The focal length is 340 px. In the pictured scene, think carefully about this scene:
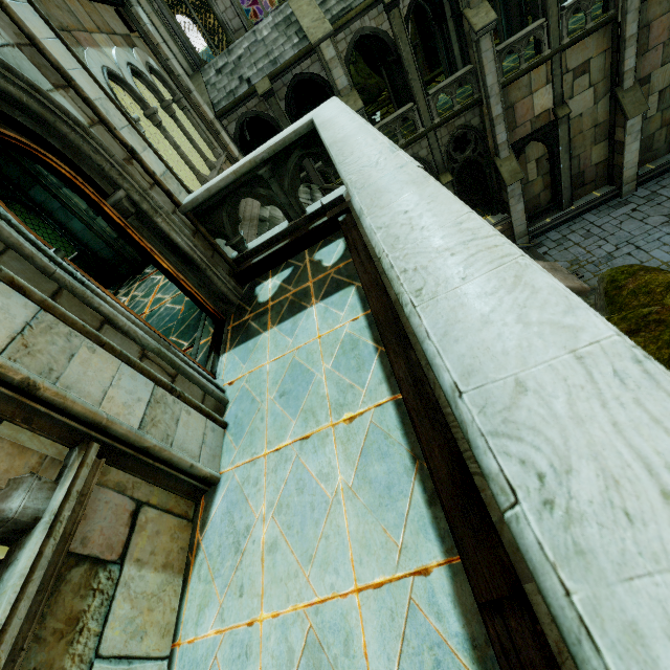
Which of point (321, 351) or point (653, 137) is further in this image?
point (653, 137)

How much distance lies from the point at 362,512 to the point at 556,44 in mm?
21462

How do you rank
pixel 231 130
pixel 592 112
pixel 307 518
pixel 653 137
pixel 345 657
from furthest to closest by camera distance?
pixel 653 137 → pixel 592 112 → pixel 231 130 → pixel 307 518 → pixel 345 657

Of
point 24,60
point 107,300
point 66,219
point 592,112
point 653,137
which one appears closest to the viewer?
point 107,300

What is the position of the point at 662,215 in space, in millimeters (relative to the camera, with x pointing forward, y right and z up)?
(17188, 16785, 6150)

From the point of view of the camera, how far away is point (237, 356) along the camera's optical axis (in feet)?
12.4

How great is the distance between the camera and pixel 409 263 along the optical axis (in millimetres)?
1154

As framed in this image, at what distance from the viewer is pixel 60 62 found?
3299mm

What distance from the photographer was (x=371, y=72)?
94.1 feet

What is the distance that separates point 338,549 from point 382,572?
29 centimetres

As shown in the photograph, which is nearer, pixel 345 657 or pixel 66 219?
pixel 345 657

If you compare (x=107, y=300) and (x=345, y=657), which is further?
(x=107, y=300)

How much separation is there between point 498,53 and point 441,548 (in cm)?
2002

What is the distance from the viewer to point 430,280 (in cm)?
105

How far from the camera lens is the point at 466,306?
2.98ft

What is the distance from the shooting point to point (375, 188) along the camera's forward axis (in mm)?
1692

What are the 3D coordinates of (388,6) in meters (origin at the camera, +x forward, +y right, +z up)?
(13.27, 2.13, 13.00)

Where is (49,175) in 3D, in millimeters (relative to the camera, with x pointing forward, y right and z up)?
(7625, -6493, 3634)

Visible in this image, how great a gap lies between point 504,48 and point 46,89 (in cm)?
1865

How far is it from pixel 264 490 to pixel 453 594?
1.38 m

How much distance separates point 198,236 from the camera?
4.44m

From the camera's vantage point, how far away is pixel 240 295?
474cm

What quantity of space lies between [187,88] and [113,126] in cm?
439
